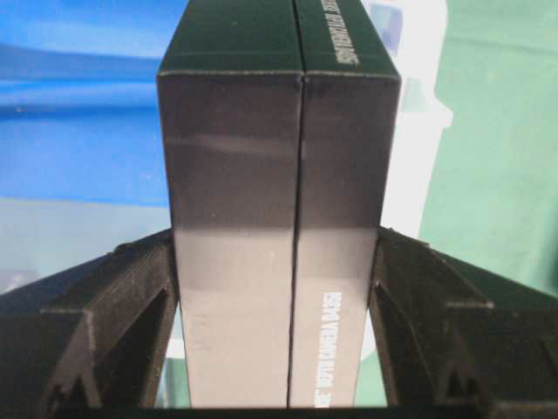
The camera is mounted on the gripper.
Operator: Compute the depth of the spot at (494, 313) in camera coordinates. (in centimeters) Just the number.
Robot: 9.1
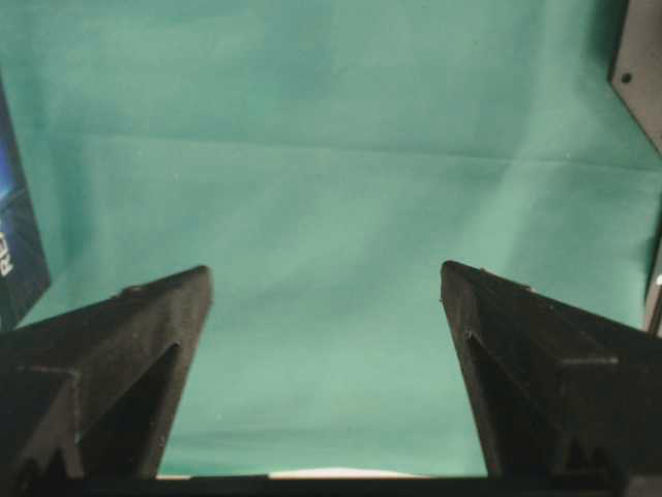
Operator: Compute the depth of the spot at (631, 124) in camera coordinates. (in centimeters) Just the number.
Robot: 36.3
